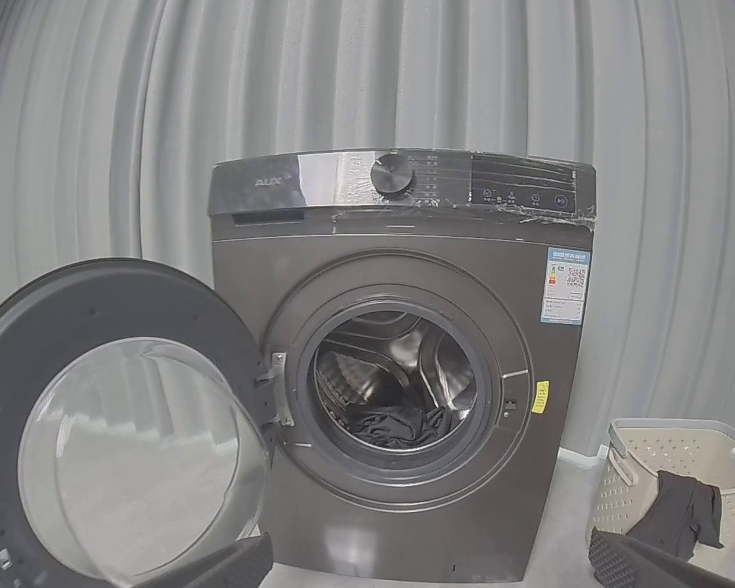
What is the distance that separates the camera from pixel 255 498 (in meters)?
0.39

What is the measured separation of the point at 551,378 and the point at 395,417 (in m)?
0.35

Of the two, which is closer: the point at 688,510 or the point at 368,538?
the point at 688,510

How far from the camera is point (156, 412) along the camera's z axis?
3.956 feet

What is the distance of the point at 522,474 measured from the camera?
484 millimetres

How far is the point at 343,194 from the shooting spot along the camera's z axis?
48.6 cm

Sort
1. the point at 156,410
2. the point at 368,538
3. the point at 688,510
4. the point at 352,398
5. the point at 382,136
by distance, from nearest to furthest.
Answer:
the point at 688,510 → the point at 368,538 → the point at 352,398 → the point at 382,136 → the point at 156,410

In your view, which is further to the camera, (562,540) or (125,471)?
(125,471)

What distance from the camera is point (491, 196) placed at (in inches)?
17.54

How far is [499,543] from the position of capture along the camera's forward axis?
1.658ft

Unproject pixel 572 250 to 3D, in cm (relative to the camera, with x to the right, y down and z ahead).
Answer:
(28.9, -7.4, 43.4)

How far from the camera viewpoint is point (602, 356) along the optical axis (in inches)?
37.14

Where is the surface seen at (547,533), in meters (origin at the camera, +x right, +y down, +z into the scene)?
(0.464, 0.620, 0.655)

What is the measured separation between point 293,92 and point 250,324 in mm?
822

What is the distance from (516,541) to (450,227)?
59.8 centimetres

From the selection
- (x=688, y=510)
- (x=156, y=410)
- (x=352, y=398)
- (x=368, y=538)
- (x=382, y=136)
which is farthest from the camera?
(x=156, y=410)

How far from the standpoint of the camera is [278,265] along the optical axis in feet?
1.73

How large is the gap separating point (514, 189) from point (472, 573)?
735 mm

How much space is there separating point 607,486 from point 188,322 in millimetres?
862

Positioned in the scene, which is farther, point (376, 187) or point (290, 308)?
point (290, 308)

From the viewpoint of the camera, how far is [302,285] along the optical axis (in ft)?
1.73

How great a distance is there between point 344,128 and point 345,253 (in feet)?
2.25

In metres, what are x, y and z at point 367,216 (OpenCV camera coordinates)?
(-0.001, -0.110, 0.486)
